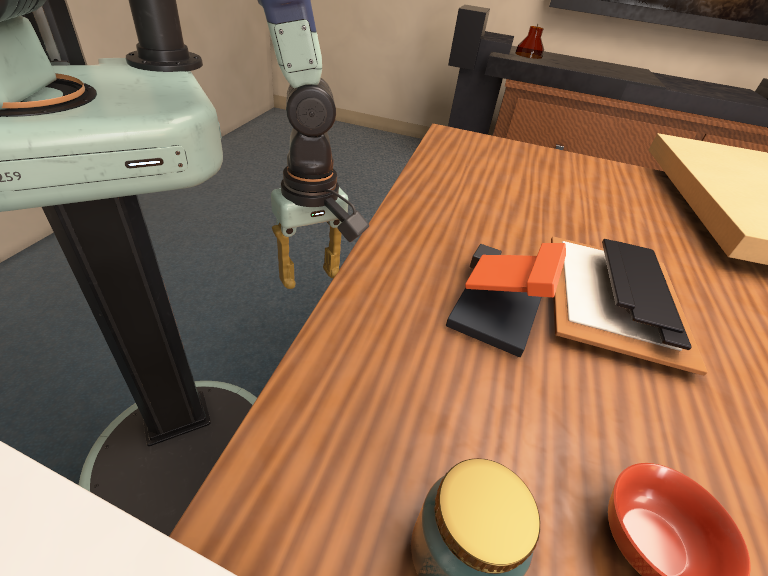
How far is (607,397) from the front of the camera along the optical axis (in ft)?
1.572

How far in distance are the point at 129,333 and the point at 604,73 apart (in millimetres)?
2336

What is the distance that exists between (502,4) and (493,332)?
2779 millimetres

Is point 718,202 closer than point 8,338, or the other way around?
point 718,202

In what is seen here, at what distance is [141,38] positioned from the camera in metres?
0.506

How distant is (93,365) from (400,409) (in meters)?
1.326

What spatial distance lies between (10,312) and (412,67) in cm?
265.4

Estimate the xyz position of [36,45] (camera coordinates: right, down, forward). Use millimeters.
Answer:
(-344, -240, 411)

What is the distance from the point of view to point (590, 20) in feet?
8.136

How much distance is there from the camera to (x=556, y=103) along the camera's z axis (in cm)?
209.5

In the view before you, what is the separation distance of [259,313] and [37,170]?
49.45 inches

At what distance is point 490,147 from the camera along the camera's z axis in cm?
104.6

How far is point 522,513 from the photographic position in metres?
0.281

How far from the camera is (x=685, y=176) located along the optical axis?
88.4 centimetres

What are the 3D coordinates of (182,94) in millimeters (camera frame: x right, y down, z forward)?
(-222, -213, 457)

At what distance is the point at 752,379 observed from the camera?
52.6 centimetres

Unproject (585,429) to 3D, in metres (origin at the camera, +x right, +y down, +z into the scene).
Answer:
(0.215, 0.151, 0.443)

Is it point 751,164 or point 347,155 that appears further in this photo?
point 347,155

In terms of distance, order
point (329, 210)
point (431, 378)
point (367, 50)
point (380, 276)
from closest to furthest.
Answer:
1. point (431, 378)
2. point (329, 210)
3. point (380, 276)
4. point (367, 50)

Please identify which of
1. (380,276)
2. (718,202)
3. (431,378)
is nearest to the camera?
(431,378)

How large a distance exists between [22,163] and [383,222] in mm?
475

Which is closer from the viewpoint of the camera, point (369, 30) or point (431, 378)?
point (431, 378)

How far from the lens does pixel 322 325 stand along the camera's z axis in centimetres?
51.8
